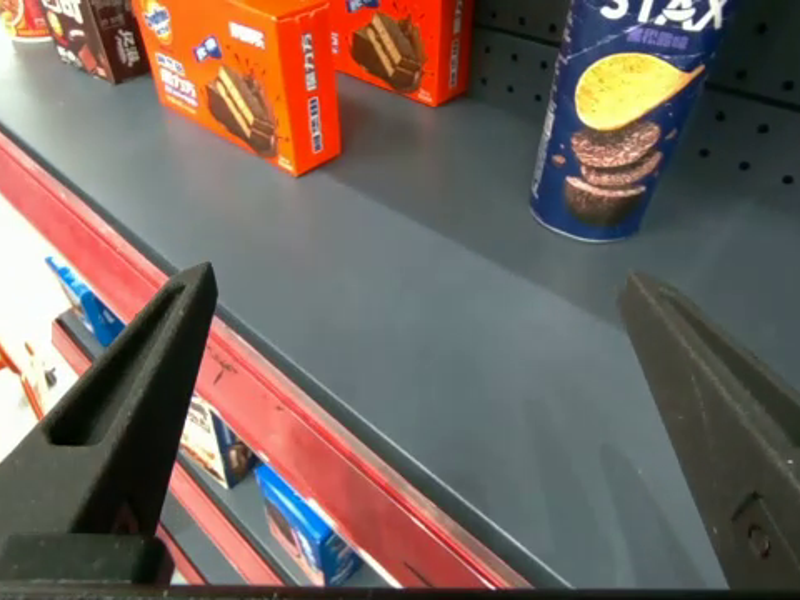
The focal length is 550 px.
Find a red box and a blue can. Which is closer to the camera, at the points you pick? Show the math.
Red box: at (239, 50), depth: about 35.8 cm
Blue can: at (639, 47), depth: about 26.6 cm
Depths: 26.6 < 35.8
Answer: blue can
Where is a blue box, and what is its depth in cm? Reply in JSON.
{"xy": [327, 559], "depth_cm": 54.0}
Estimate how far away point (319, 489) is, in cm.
25.5
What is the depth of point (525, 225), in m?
0.353
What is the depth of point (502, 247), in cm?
33.8
